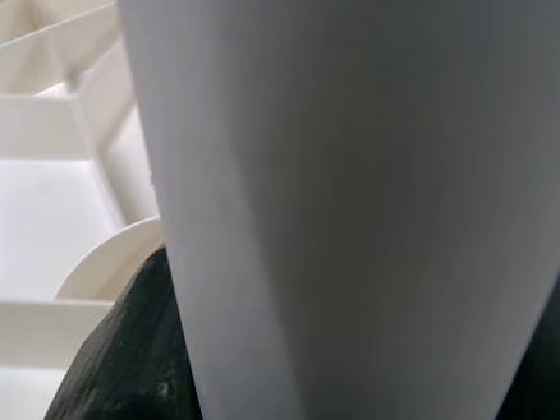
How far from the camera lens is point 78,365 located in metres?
0.061

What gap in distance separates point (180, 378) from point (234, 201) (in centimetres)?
2.1

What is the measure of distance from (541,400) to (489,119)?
33 millimetres

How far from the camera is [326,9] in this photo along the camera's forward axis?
4.6cm

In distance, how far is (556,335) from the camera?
0.060 metres

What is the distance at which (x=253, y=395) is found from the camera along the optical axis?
2.34 inches

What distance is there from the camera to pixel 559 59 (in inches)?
1.91

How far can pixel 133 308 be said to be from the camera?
64 mm

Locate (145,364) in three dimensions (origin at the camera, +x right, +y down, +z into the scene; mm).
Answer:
(-15, 17, 58)

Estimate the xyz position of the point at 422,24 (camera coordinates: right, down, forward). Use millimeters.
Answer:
(13, -17, 46)

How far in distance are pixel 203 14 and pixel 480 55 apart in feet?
0.088

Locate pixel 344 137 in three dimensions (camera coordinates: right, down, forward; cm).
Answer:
(0.7, -0.7, 5.2)

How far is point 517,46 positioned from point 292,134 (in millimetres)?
23

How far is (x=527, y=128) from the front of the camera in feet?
0.169

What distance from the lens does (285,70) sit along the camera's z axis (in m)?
0.050

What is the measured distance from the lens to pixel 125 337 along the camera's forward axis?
0.061m
